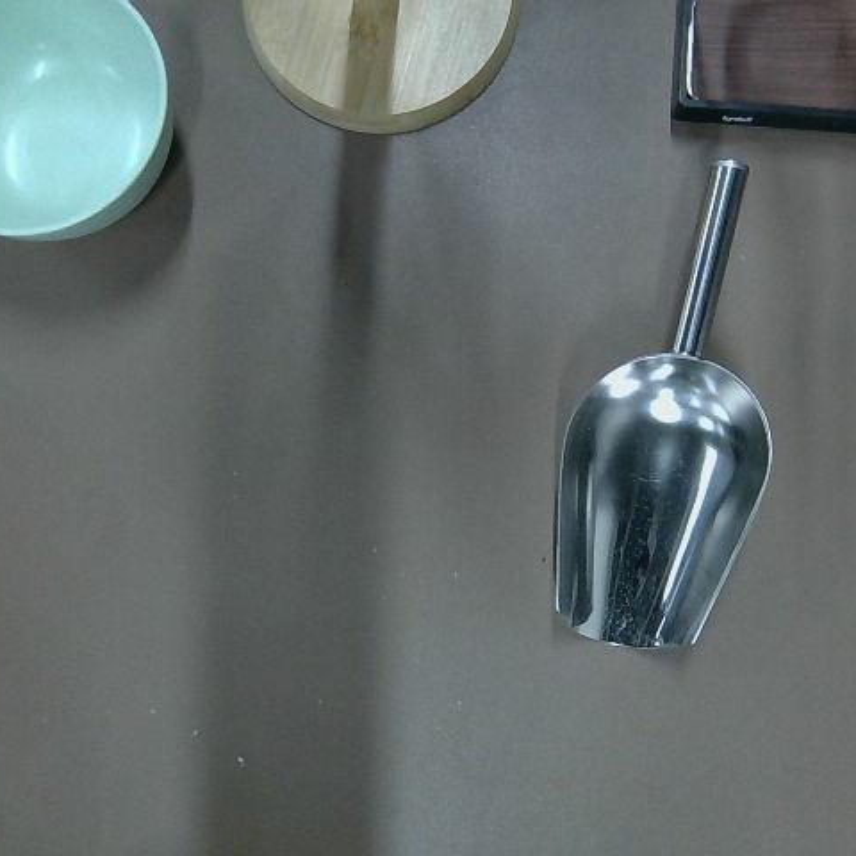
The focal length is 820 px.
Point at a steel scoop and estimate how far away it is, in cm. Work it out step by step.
Location: (660, 518)
Opposite edges: (605, 376), (770, 442)
Size in pixels = sqrt((770 - 605)**2 + (442 - 376)**2) = 178 px
Real size ~ 8.4 cm
Depth = focal length * real size / size in pixels = 820 * 8.4 / 178 = 38.7 cm
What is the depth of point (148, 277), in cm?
43.9
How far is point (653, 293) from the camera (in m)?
0.44
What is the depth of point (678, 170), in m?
0.44
